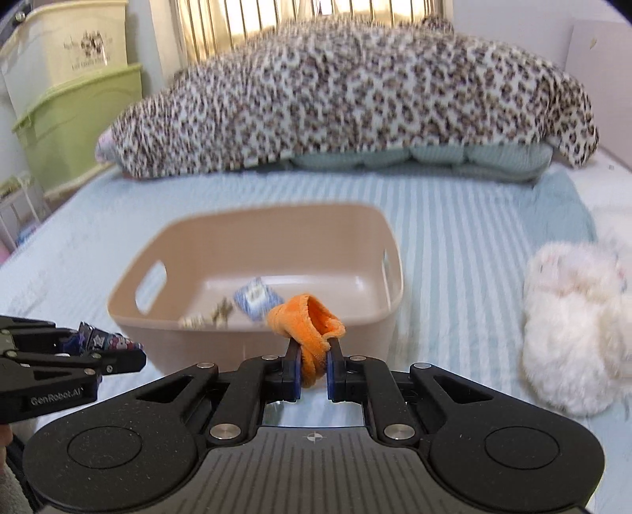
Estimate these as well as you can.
Compute the depth of the surface at (x=268, y=121) in camera coordinates. Report lengths in inches.
Answer:
Seen from the camera, the surface at (x=268, y=121) lies at a depth of 24.3 inches.
depth from camera for the surface at (x=561, y=364)
Report lengths in inches.
Answer:
The camera sees the surface at (x=561, y=364) at a depth of 7.4 inches.
distance camera the surface at (x=269, y=194)
Report lengths in inches.
Answer:
The z-distance from the camera to the surface at (x=269, y=194) is 24.5 inches.
Along the viewing direction, how far away is the surface at (x=142, y=223), in inches?
Answer:
The surface at (x=142, y=223) lies at roughly 23.7 inches from the camera.
Can you tell if the surface at (x=377, y=223) is more than 27 inches away from the camera?
Answer:
No
Tell me which of the surface at (x=504, y=326) and the surface at (x=247, y=167) sits nearer to the lens.
Answer:
Of the surface at (x=504, y=326) and the surface at (x=247, y=167), the camera is closer to the surface at (x=504, y=326).
distance from the surface at (x=561, y=364) to the surface at (x=247, y=167), in inches?
Answer:
The estimated distance from the surface at (x=247, y=167) to the surface at (x=561, y=364) is 31.3 inches.
Estimate the distance that separates the surface at (x=268, y=121) and the surface at (x=142, y=223). Report lengths in inches.
Answer:
The estimated distance from the surface at (x=142, y=223) to the surface at (x=268, y=121) is 15.0 inches.
